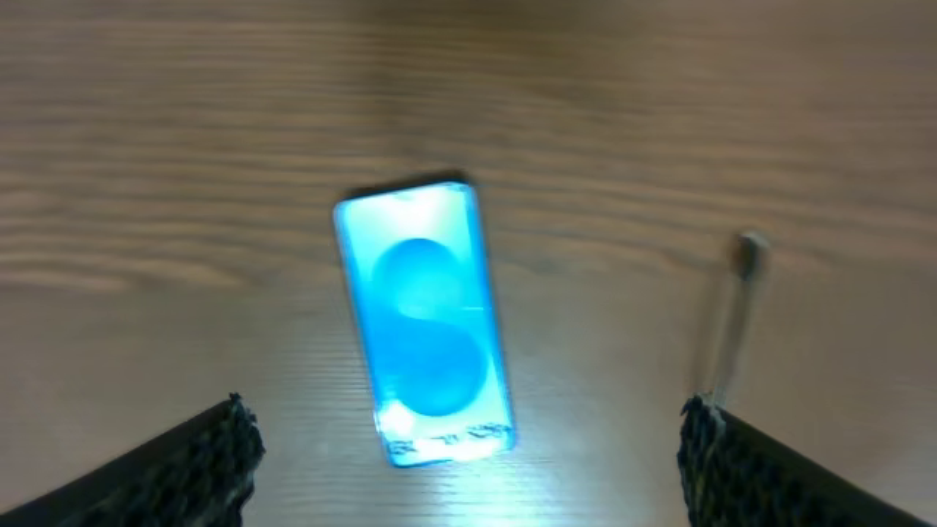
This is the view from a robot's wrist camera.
Question: How far are you from the phone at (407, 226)? Measure from the fingertips.
Answer: The phone is 17.5 cm away.

